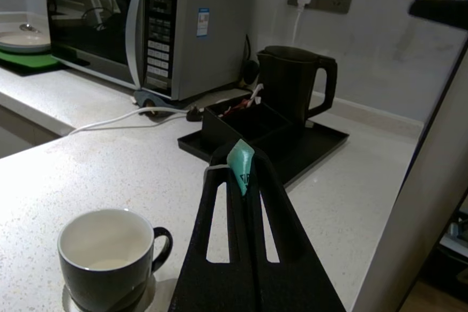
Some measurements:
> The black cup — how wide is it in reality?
99mm
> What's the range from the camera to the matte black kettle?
732mm
